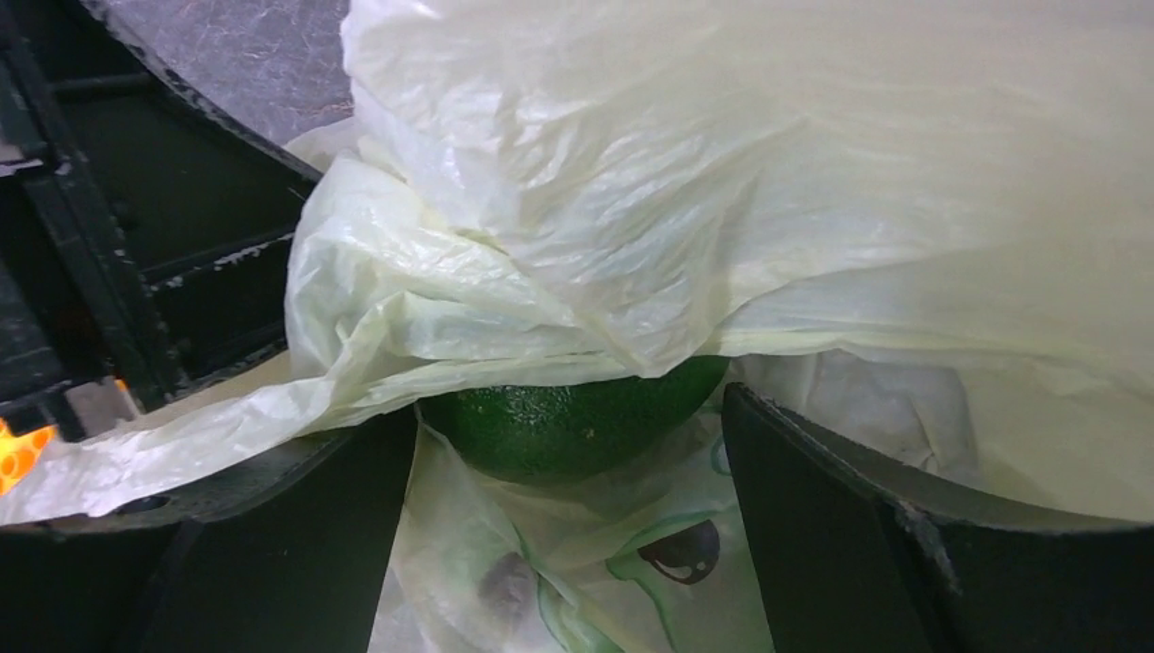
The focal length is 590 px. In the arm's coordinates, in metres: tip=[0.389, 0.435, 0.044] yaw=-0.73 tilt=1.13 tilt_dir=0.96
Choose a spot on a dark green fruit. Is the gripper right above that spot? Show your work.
Dark green fruit: pixel (572, 423)
Going straight down, the gripper lands at: (569, 396)
Error right in the picture: about 0.007 m
Error up in the picture: about -0.009 m
Picture right, in the arm's axes = (cos(yaw), sin(yaw)) = (cos(-0.73), sin(-0.73)) = (0.745, -0.667)
Picture up, in the arm's axes = (-sin(yaw), cos(yaw)) = (0.667, 0.745)
Move = error right * picture right + error up * picture up = 0.007 * (0.745, -0.667) + (-0.009) * (0.667, 0.745) = (-0.001, -0.011) m
New position = tip + move = (0.389, 0.435) + (-0.001, -0.011) = (0.388, 0.424) m
Distance to move = sqrt((-0.001)^2 + (-0.011)^2) = 0.011 m
Lined up (within 0.02 m)? 0.011 < 0.02, so yes
